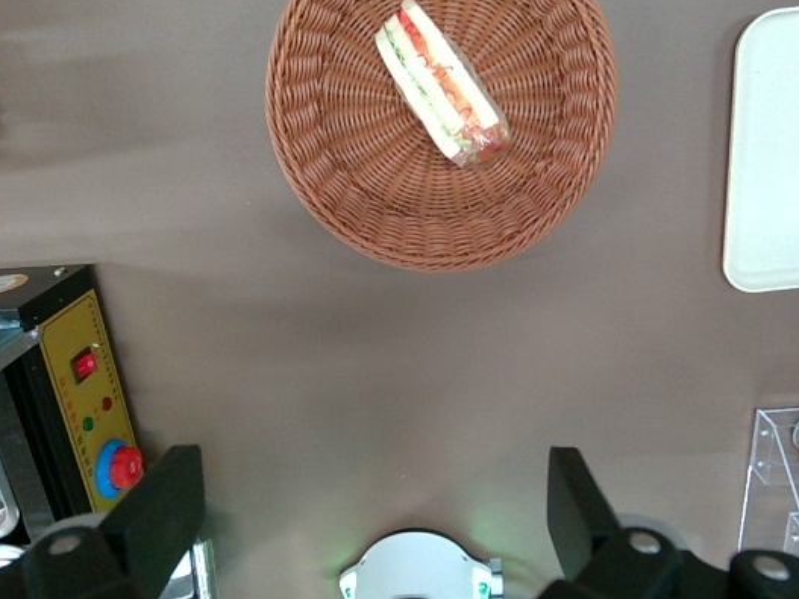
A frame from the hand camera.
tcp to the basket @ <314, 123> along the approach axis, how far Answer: It's 39.6 cm.
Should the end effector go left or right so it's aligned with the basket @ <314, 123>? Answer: For the basket @ <314, 123>, it's left.
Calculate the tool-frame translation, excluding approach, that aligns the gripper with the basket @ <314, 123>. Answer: The sideways and vertical offset from the gripper's axis to the basket @ <314, 123> is 8.5 cm to the left and 11.9 cm up.
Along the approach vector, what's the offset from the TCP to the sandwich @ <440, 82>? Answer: Looks like 31.0 cm.
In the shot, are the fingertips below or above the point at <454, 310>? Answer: The fingertips appear below the point at <454, 310> in the shot.
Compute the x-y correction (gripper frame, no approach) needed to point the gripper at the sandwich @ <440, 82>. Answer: Go 2.6 cm to the right and 14.3 cm up.
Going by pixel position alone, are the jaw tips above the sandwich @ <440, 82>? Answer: No.
